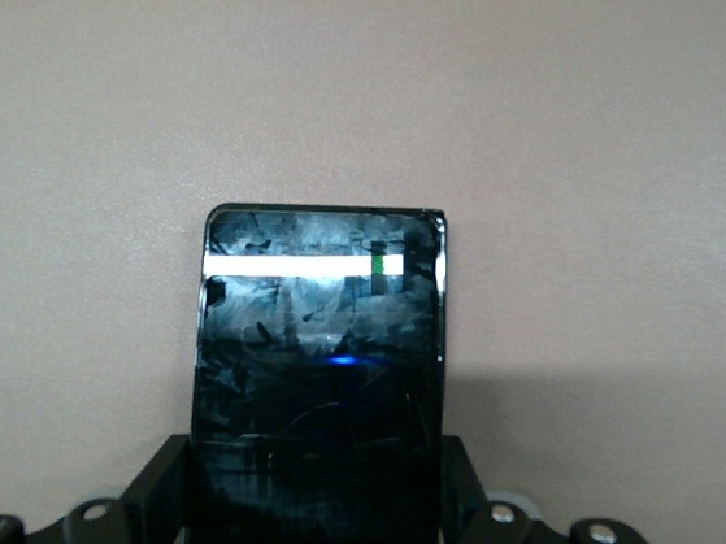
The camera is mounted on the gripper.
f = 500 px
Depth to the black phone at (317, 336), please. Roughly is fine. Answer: 14 cm.
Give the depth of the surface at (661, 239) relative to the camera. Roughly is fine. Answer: 16 cm.
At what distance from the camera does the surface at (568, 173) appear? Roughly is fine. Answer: 16 cm.
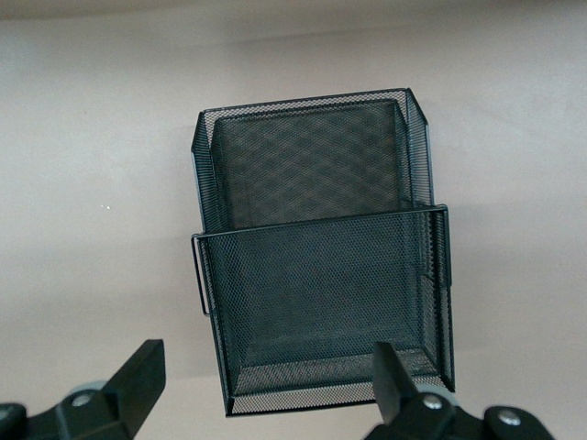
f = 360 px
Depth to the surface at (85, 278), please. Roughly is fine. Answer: 51 cm.
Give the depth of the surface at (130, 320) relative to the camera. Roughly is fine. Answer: 52 cm.
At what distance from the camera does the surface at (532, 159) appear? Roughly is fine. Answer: 49 cm.
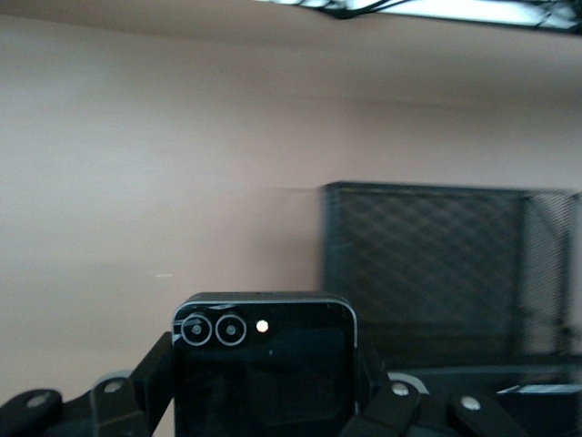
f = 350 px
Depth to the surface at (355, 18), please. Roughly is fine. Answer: 39 cm.
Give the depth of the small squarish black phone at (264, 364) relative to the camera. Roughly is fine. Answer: 14 cm.
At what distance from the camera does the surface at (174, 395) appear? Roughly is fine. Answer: 14 cm.
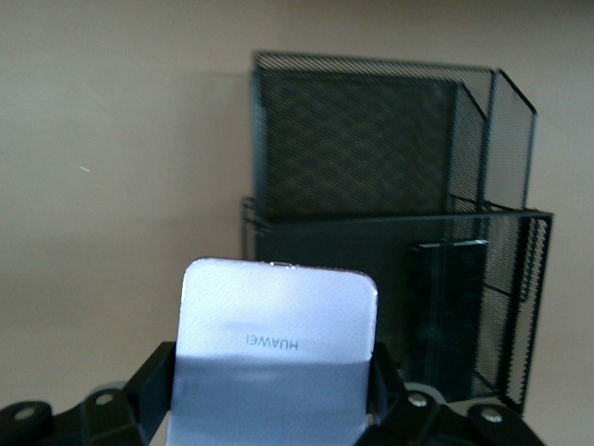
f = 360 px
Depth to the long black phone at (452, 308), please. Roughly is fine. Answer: 32 cm.
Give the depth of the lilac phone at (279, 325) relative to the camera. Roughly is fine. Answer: 13 cm.
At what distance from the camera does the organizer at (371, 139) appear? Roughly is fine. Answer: 41 cm.
